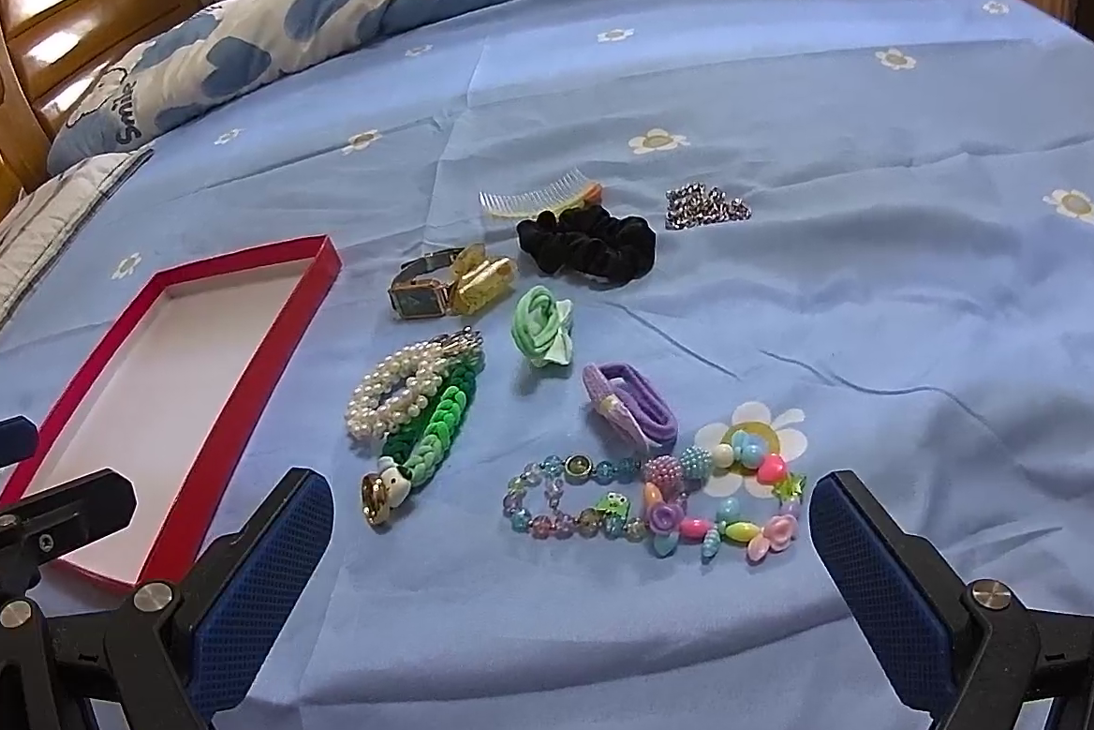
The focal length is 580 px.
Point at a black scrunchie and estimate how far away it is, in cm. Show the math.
Position in the image: (591, 241)
Opposite edges: (517, 233), (654, 250)
Apparent size = √((654 − 517)² + (250 − 233)²) = 138 px
True size ≈ 8.5 cm
Distance from the camera = focal length × true size ÷ apparent size = 580 × 8.5 ÷ 138 = 35.7 cm
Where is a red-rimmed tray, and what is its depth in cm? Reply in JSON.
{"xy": [170, 397], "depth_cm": 33.0}
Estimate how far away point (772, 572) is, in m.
0.179
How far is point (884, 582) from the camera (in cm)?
7.6
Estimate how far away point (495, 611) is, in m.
0.192
